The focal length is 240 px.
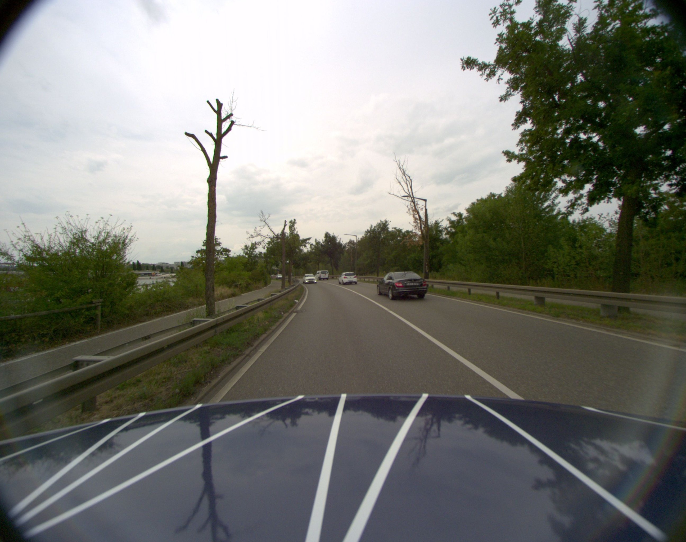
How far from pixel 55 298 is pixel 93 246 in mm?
1777

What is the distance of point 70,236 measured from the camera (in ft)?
19.3

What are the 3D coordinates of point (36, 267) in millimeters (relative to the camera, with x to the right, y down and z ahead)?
(-6622, -127, 5176)

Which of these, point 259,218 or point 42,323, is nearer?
point 42,323

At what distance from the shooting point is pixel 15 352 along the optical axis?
4393 millimetres

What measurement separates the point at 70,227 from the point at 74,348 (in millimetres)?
2948

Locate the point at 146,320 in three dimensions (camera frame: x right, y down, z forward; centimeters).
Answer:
(-641, 153, 780)

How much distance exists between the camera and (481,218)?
693 inches

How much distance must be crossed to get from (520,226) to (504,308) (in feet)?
30.1

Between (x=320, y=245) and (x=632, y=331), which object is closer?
(x=632, y=331)

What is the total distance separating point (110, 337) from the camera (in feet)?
19.9

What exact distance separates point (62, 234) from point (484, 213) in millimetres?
21581

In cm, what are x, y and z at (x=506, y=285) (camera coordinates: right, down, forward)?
(1120, 85, 1666)

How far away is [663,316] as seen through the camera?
4689 millimetres

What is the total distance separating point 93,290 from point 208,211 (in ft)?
11.8

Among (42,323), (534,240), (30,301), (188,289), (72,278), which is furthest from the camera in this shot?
(534,240)

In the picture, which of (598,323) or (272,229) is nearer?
(598,323)

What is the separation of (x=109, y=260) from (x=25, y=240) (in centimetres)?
138

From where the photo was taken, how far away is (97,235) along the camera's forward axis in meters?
6.35

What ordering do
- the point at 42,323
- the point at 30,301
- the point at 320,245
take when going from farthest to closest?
the point at 320,245, the point at 30,301, the point at 42,323

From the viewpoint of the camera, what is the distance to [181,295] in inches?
408

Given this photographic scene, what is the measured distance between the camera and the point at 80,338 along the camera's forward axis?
553 centimetres

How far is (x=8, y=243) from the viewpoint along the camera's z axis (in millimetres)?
5037
